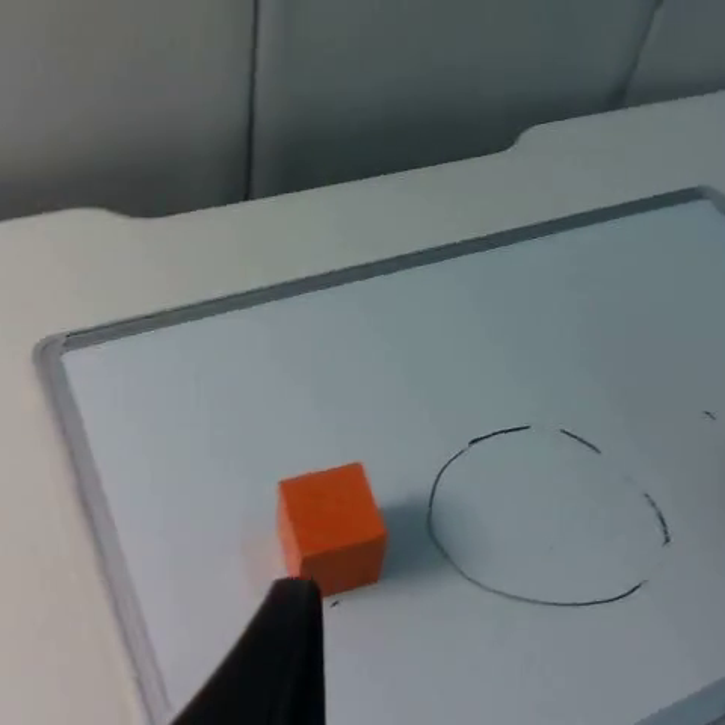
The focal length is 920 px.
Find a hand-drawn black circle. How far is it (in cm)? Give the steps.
Position in the image: (586, 544)
Edge pixels: (461, 450), (624, 598)
Size in pixels = √((624 − 461)² + (598 − 450)²) = 220 px
True size ≈ 13.1 cm
Distance = focal length × true size ÷ size in pixels = 920 × 13.1 ÷ 220 = 54.8 cm
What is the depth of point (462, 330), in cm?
66.9
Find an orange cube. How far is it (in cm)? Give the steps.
Position in the image: (331, 521)
Edge pixels: (317, 471), (347, 590)
Size in pixels = √((347 − 317)² + (590 − 471)²) = 123 px
True size ≈ 6.8 cm
Distance = focal length × true size ÷ size in pixels = 920 × 6.8 ÷ 123 = 50.9 cm
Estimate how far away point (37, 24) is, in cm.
65.2
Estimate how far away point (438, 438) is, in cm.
59.5
